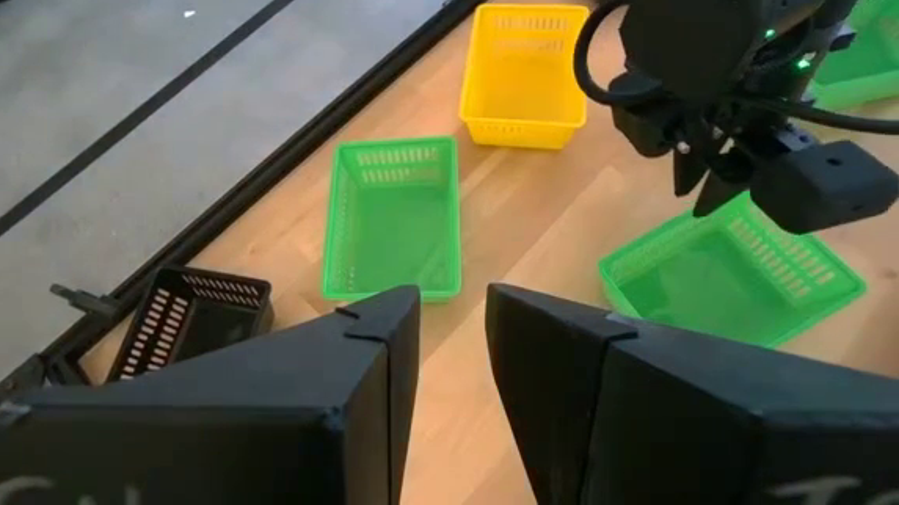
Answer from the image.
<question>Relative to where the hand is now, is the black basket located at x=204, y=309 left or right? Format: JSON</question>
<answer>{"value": "left"}</answer>
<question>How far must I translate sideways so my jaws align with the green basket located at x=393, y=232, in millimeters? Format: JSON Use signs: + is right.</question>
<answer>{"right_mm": -21}</answer>
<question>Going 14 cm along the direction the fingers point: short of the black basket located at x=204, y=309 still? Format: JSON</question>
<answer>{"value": true}</answer>
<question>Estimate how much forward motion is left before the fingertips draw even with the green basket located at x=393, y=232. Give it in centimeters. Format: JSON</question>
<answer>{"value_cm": 35.3}</answer>
